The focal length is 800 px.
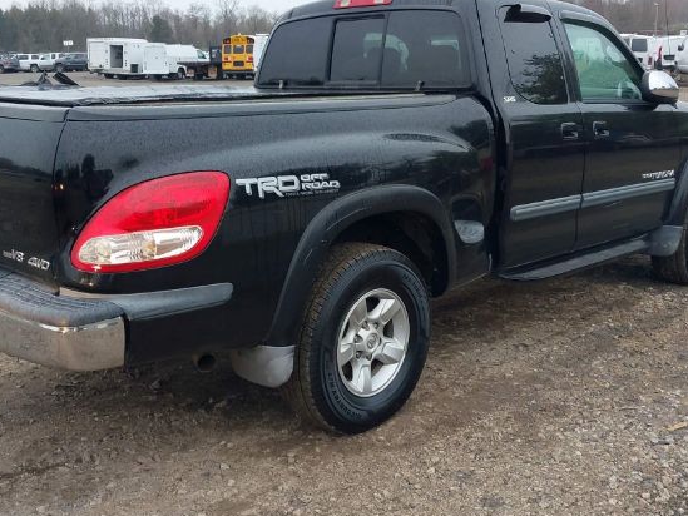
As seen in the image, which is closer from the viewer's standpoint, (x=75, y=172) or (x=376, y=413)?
(x=75, y=172)

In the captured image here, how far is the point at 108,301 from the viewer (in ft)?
8.95

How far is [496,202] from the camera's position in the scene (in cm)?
420

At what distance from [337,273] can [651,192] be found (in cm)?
293

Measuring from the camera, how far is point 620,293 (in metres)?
5.84

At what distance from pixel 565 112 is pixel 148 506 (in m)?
3.06

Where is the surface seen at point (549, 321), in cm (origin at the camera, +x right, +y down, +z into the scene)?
(132, 40, 524)

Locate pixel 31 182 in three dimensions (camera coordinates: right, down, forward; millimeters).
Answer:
(-1113, -270, 2786)

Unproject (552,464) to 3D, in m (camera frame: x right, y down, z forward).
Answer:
(0.86, 0.85, 3.40)

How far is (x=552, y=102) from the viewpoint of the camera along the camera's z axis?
14.8 feet

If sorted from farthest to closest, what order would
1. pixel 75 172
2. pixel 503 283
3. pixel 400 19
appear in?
1. pixel 503 283
2. pixel 400 19
3. pixel 75 172

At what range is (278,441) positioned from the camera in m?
3.57

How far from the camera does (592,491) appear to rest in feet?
10.5

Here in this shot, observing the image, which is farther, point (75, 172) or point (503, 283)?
point (503, 283)

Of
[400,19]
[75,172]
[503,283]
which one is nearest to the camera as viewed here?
[75,172]

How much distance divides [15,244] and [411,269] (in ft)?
5.62

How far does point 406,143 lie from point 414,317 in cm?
80

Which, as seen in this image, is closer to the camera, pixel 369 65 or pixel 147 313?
pixel 147 313

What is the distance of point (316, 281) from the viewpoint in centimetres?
334

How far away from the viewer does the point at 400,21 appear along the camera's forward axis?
449 centimetres

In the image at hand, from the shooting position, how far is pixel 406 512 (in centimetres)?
303

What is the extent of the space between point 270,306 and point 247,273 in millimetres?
182

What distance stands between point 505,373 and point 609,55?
2.26m
